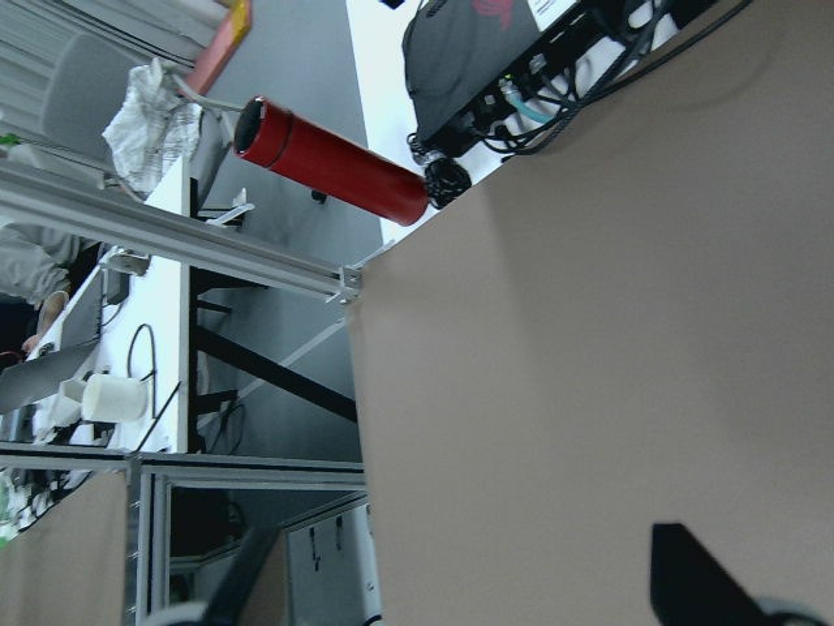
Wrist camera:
| width across the red cylinder at column 274, row 137 | 2.4 inches. |
| the red cylinder at column 274, row 137 span | 9.3 inches. |
